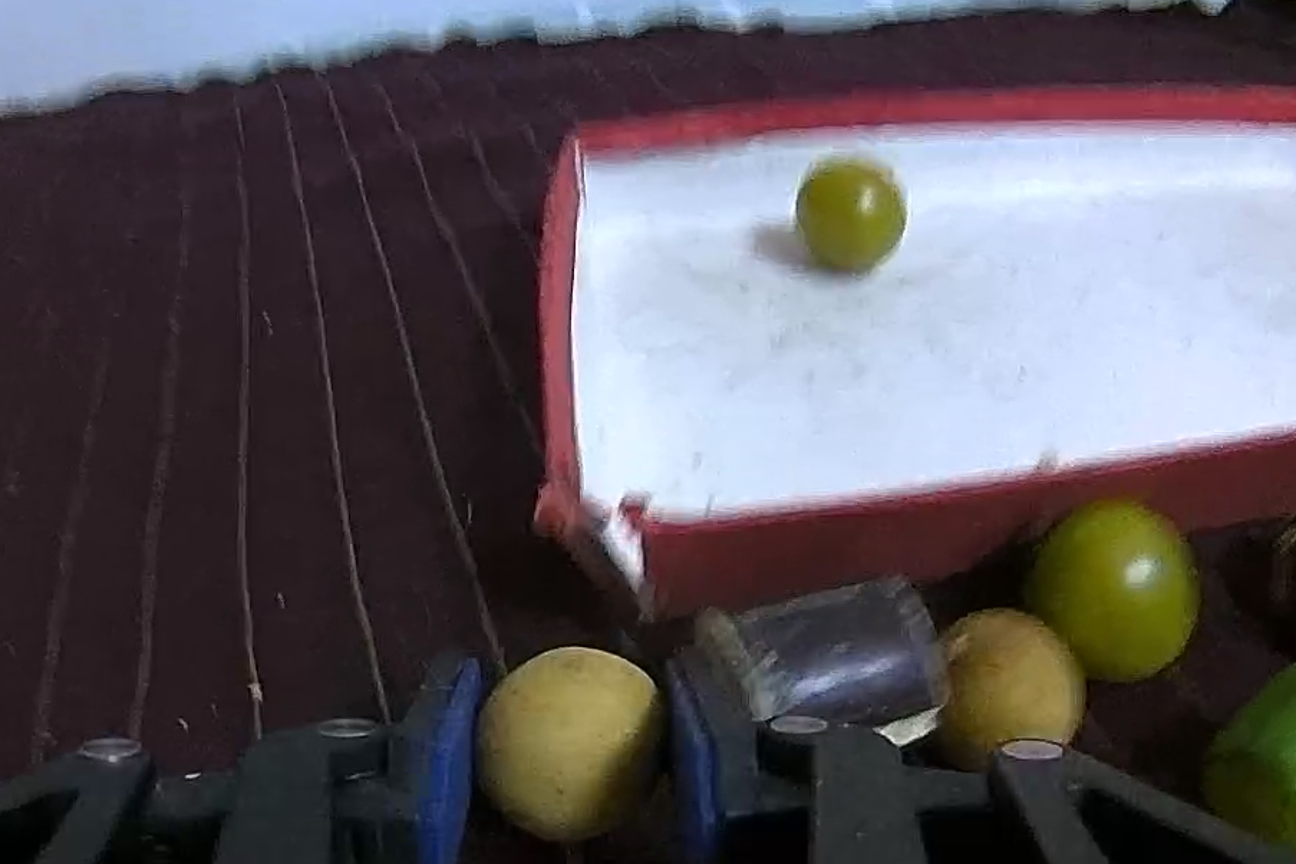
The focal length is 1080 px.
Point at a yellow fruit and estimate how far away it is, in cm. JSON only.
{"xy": [570, 744], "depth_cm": 12.7}
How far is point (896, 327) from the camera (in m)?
0.287
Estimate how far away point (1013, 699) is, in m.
0.161
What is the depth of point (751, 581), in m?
0.196
